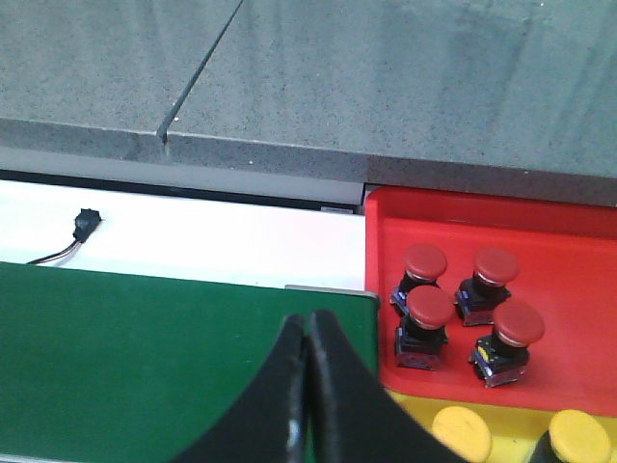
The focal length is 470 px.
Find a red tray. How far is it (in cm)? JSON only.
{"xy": [564, 243], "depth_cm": 53.9}
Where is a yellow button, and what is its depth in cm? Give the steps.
Pixel: (579, 439)
Edge pixels: (549, 436), (607, 436)
Size in pixels = 607 − 549 = 58 px
True size ≈ 3.7 cm
Depth = focal length × true size ÷ size in pixels = 470 × 3.7 ÷ 58 = 30.0 cm
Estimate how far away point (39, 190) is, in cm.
57.3
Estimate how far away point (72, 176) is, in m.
0.559
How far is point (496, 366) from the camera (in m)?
0.383
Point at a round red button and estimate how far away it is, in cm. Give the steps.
Pixel: (431, 306)
Edge pixels: (413, 289), (445, 321)
Size in pixels = √((445 − 413)² + (321 − 289)²) = 45 px
True size ≈ 3.4 cm
Depth = focal length × true size ÷ size in pixels = 470 × 3.4 ÷ 45 = 35.5 cm
